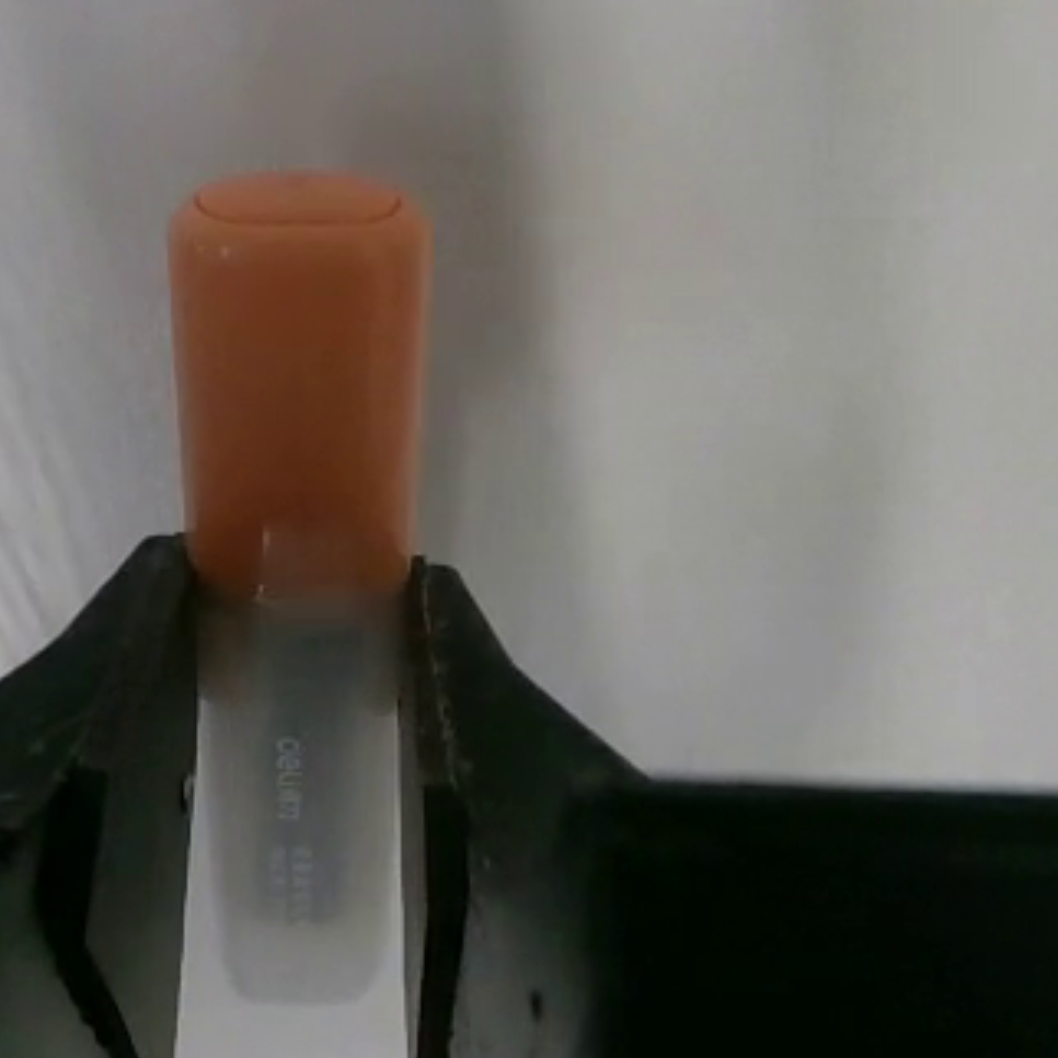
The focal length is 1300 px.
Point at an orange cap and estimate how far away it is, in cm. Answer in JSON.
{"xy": [300, 271], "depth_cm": 11.3}
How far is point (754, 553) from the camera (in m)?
0.189
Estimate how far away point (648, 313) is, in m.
0.167
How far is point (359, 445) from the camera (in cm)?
12.2
